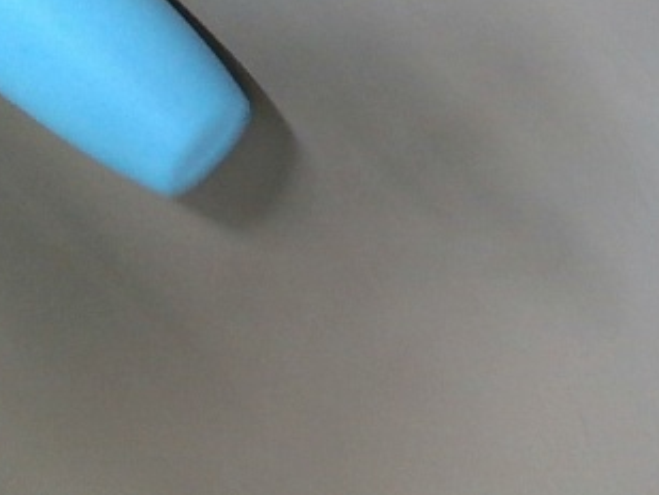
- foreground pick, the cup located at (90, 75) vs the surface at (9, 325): the cup located at (90, 75)
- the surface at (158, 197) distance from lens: 38.6 centimeters
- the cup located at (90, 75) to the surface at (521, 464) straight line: 23.2 centimeters
